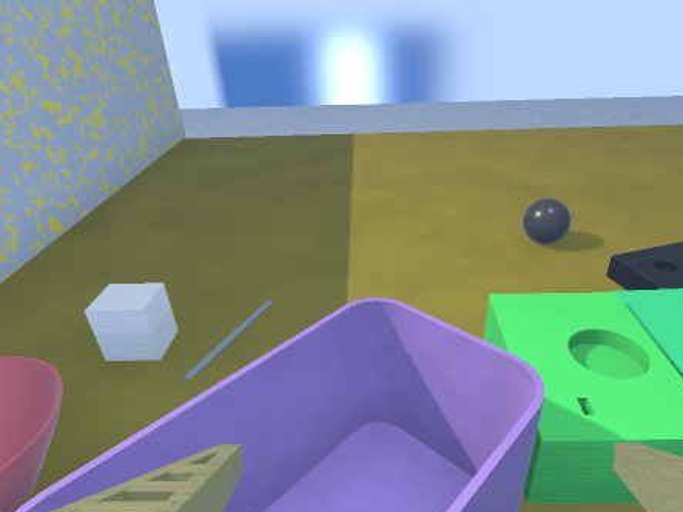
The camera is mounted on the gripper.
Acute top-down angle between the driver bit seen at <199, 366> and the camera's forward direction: 29 degrees
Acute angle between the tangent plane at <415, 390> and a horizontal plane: 90 degrees
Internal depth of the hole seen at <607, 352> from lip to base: 9mm
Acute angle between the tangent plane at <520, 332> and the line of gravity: 90 degrees
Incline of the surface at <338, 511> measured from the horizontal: 0 degrees
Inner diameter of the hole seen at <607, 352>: 36mm
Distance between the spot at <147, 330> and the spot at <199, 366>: 37mm
